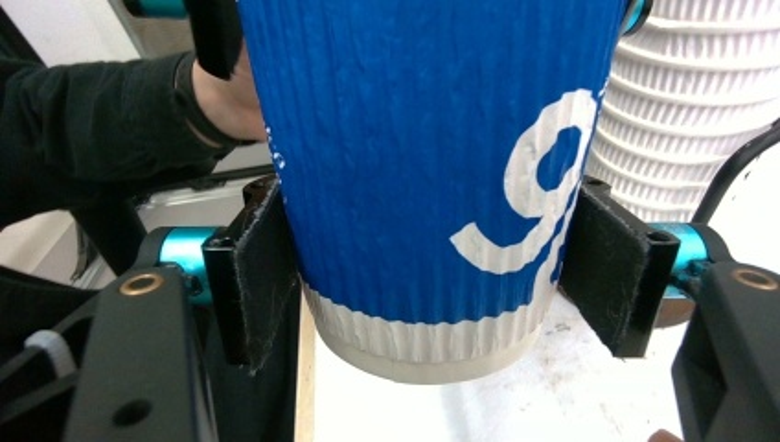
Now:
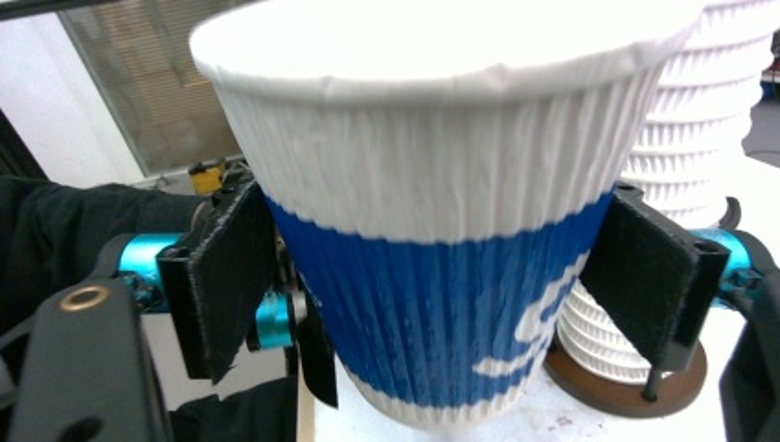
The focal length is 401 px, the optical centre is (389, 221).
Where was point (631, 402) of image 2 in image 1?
hidden
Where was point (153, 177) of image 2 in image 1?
hidden
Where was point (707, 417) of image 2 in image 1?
hidden
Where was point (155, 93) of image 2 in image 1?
out of view
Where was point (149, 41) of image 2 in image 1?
out of view
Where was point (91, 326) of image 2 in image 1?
on the gripper
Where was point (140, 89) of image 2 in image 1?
out of view
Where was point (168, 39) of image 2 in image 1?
out of view
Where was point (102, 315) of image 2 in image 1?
on the gripper
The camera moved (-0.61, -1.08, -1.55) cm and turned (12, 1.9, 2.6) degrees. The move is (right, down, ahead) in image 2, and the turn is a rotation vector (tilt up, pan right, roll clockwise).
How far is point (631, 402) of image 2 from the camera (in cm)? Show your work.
Match in image 1: hidden, so can't triangulate
Depth by eye ≈ 24.4 cm
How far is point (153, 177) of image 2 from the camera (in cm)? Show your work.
Match in image 1: hidden, so can't triangulate
Depth by eye ≈ 252.7 cm
